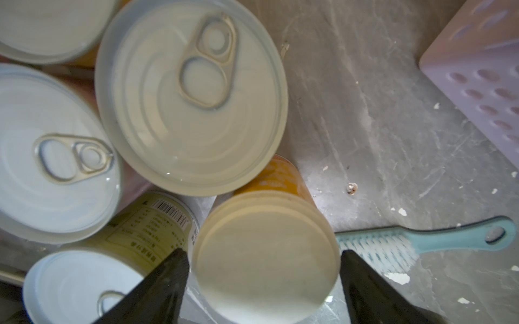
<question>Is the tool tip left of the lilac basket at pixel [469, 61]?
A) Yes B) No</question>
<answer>A) Yes</answer>
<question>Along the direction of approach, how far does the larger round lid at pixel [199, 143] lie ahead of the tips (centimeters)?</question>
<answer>0.9 centimeters</answer>
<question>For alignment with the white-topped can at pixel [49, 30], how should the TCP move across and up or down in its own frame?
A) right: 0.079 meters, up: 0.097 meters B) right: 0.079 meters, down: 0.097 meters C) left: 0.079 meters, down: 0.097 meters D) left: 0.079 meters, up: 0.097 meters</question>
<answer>D) left: 0.079 meters, up: 0.097 meters</answer>
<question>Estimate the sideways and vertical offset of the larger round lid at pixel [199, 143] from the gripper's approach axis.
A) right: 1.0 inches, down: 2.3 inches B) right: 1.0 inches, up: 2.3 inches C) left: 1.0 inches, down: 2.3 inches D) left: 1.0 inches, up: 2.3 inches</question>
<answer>D) left: 1.0 inches, up: 2.3 inches</answer>
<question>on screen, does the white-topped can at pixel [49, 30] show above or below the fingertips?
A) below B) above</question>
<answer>B) above</answer>
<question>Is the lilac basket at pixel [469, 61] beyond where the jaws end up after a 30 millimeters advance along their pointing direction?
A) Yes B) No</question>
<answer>A) Yes</answer>
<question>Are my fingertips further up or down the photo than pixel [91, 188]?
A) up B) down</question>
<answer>B) down</answer>
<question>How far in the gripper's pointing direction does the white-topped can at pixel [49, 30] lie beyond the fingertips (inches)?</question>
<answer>0.7 inches</answer>
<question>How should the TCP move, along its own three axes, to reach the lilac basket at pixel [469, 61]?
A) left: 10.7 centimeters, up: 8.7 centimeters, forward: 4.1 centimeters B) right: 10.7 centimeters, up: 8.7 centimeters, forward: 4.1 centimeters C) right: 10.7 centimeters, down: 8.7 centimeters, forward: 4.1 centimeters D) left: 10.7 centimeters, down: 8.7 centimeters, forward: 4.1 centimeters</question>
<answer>B) right: 10.7 centimeters, up: 8.7 centimeters, forward: 4.1 centimeters</answer>
